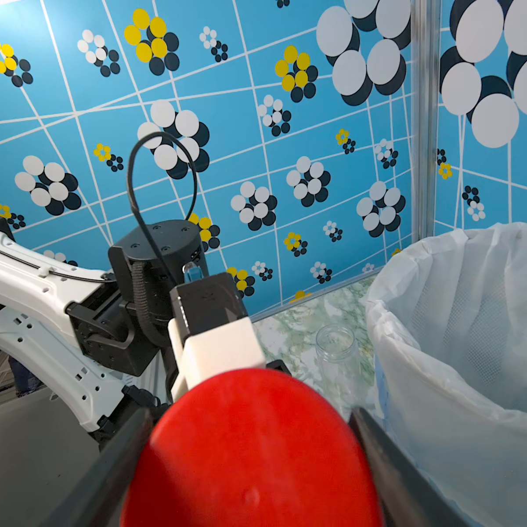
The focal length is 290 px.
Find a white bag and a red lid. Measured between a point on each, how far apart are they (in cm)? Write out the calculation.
White bag: pixel (507, 312), depth ~ 34.2 cm
Red lid: pixel (252, 456), depth ~ 7.4 cm
Difference in the image plane ~ 30.6 cm
Depth difference = 34.2 - 7.4 = 26.8 cm
Distance = sqrt(difference in the image plane**2 + depth difference**2) = sqrt(30.6**2 + 26.8**2) = 40.7 cm
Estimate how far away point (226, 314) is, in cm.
12.8
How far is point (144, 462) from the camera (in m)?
0.076
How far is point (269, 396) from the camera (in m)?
0.083
